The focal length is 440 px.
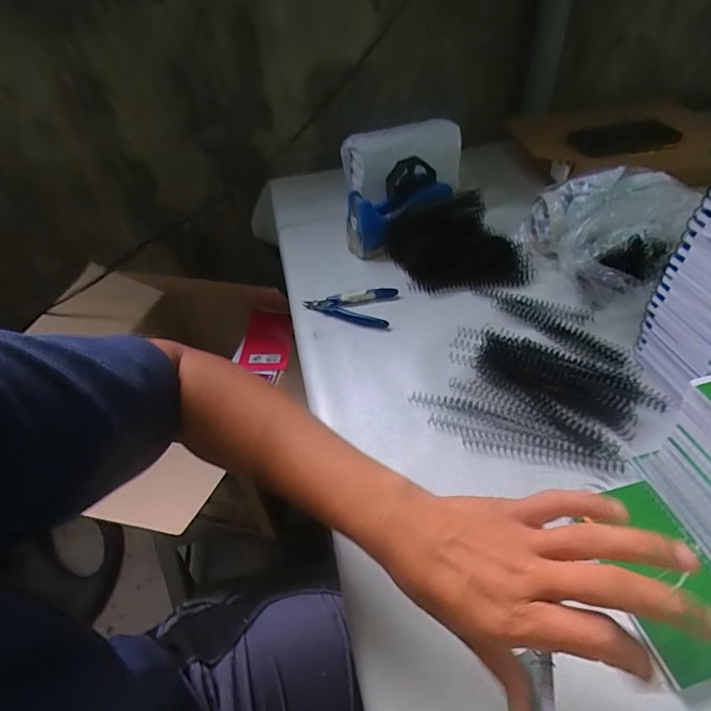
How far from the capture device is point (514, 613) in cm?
21.3

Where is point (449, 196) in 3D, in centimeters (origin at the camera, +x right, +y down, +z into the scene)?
(13.8, -23.3, 64.2)

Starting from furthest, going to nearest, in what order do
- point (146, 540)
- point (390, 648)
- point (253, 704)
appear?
point (146, 540) → point (253, 704) → point (390, 648)

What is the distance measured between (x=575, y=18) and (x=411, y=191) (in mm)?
560

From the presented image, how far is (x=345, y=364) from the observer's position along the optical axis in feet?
1.69

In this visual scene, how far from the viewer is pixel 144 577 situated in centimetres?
117.1

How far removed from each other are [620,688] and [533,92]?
1039mm

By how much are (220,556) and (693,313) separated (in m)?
1.07

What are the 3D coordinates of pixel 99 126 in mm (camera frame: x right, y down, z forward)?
(-509, -455, 866)

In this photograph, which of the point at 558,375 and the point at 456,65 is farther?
the point at 456,65

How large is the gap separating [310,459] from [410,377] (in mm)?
232

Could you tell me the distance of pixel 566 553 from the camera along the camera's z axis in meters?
0.21

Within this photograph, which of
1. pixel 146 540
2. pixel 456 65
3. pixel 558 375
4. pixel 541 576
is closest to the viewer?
pixel 541 576

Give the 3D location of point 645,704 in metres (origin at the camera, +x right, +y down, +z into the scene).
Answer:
(0.189, 0.228, 0.285)

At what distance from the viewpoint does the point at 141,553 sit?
118.1 cm

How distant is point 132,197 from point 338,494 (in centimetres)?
93.6

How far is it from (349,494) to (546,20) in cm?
98.0

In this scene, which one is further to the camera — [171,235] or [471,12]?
[171,235]

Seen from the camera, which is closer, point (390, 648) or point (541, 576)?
point (541, 576)

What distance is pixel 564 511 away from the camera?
0.23 metres

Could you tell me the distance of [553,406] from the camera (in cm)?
44.4

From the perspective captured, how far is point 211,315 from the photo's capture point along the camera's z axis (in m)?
0.81

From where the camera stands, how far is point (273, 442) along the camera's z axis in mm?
284
